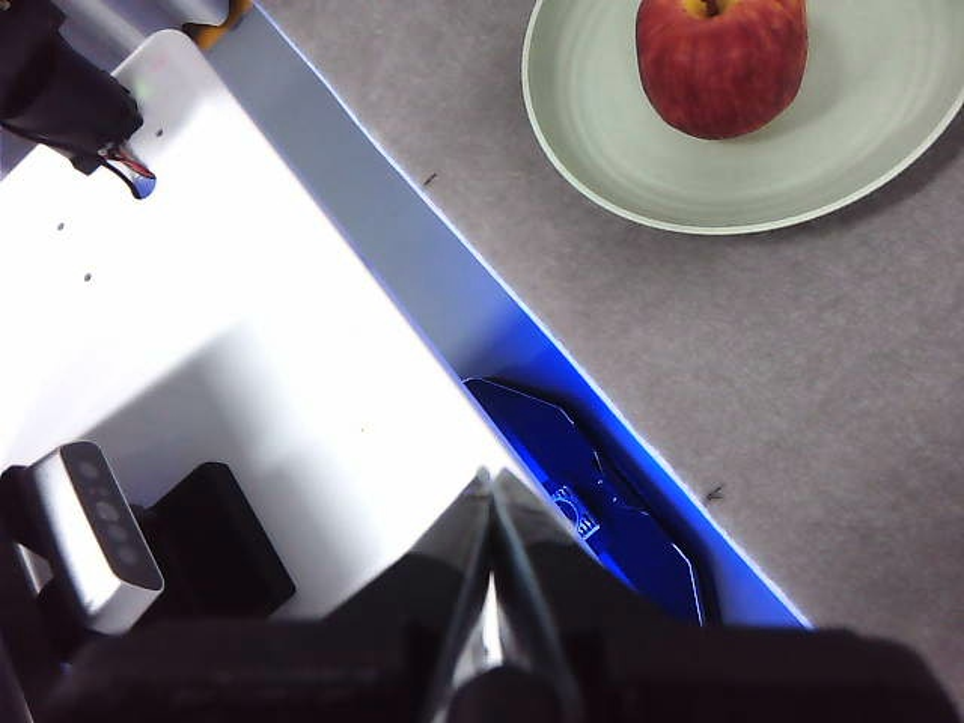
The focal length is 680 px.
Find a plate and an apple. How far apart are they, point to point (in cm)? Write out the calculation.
Plate: at (881, 91), depth ≈ 30.3 cm
Apple: at (720, 61), depth ≈ 26.8 cm
Gap across the image ≈ 8.3 cm
Depth gap = 30.3 − 26.8 = 3.5 cm
Distance = √(gap across the image² + depth gap²) = √(8.3² + 3.5²) = 9.0 cm
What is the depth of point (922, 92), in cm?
29.7
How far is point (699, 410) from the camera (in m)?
0.299
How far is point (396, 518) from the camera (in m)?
0.332
